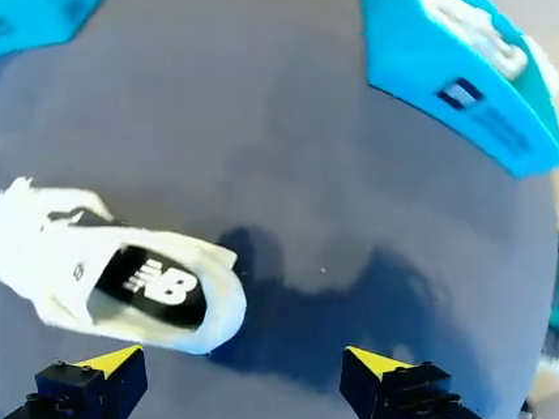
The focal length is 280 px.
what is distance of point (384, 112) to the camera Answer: Its depth is about 32.3 centimeters.
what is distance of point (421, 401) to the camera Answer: Its depth is about 5.7 centimeters.
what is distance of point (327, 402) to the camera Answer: Its depth is about 25.3 centimeters.
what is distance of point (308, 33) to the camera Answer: Its depth is about 32.0 centimeters.
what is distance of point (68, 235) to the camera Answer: Its depth is about 14.3 centimeters.
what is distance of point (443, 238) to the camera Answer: Its depth is about 31.8 centimeters.
